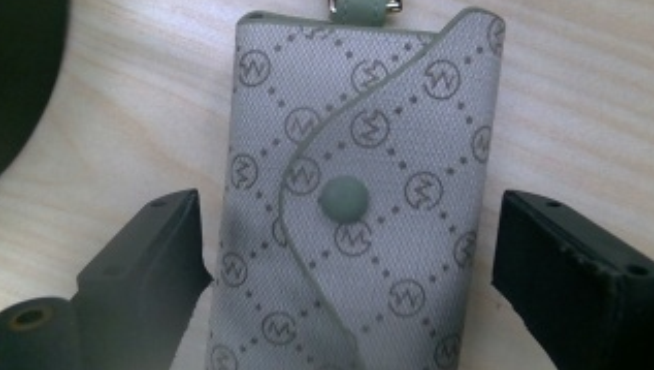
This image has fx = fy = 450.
1. For this image, determine the depth of the spot at <223, 166>.
about 12.7 cm
2. distance camera the spot at <582, 275>
about 7.1 cm
3. How far does the camera sit from the spot at <314, 199>?
about 9.9 cm
